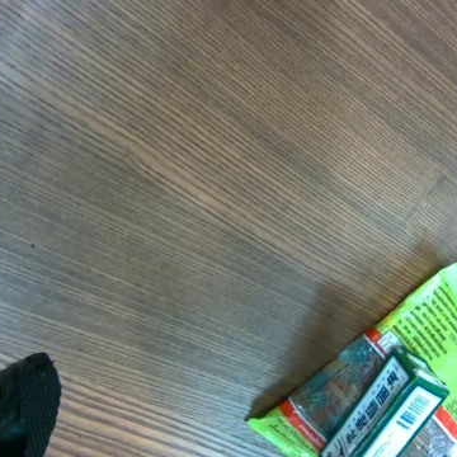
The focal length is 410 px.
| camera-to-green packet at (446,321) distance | 269 millimetres |
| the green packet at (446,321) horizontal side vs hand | right |
